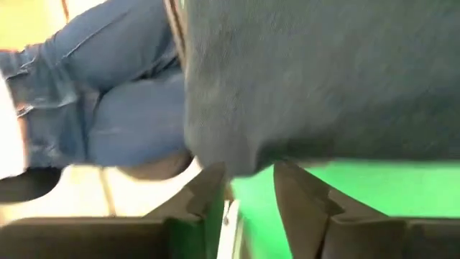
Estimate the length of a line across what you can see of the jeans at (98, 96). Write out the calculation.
Real span ≈ 38.5 cm
Edges: (76, 17), (119, 165)
Span in pixels = sqrt((119 - 76)^2 + (165 - 17)^2) = 154 px
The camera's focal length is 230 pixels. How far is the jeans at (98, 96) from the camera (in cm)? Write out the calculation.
Distance = focal length * real span / span in pixels = 230 * 38.5 / 154 = 57.5 cm
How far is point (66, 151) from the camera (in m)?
0.577
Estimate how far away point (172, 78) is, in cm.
54.6
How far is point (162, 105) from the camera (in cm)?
52.7
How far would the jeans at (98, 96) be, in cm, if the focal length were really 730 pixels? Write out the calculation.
Distance = focal length * real span / span in pixels = 730 * 38.5 / 154 = 182.5 cm
